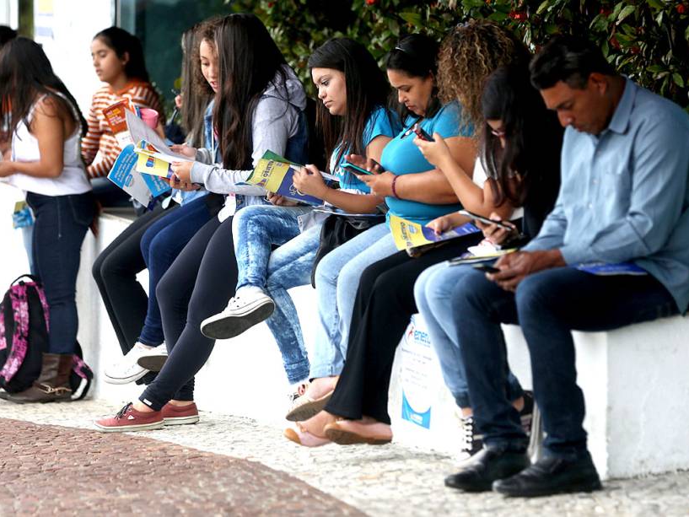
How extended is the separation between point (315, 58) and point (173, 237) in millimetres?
1786

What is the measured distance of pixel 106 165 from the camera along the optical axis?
14825 millimetres

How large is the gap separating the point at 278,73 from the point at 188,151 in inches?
30.2

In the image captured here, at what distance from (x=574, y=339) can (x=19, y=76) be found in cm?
625

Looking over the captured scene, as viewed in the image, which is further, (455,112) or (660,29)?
(660,29)

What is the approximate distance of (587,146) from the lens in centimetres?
816

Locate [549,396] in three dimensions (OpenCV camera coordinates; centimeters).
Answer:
(65, 44, 786)

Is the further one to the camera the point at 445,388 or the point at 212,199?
the point at 212,199

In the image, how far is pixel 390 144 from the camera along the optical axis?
32.1 feet

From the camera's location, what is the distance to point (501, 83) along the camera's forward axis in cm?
847

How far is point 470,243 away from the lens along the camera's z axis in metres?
9.16

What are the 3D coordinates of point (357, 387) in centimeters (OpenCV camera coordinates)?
(5, 46, 885)

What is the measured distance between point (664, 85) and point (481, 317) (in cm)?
296

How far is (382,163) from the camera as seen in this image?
9.76 metres

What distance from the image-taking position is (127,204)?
50.2 feet

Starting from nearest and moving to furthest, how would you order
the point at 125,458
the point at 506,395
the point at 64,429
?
the point at 506,395
the point at 125,458
the point at 64,429

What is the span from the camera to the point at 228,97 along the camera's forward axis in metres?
11.0

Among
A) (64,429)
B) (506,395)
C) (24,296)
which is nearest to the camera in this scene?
(506,395)

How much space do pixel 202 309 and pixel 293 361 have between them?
46 centimetres

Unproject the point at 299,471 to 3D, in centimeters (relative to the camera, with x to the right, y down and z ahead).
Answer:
(-17, 81, 934)

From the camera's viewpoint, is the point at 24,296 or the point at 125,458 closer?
the point at 125,458

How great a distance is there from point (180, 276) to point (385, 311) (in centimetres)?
253

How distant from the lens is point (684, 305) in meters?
8.23
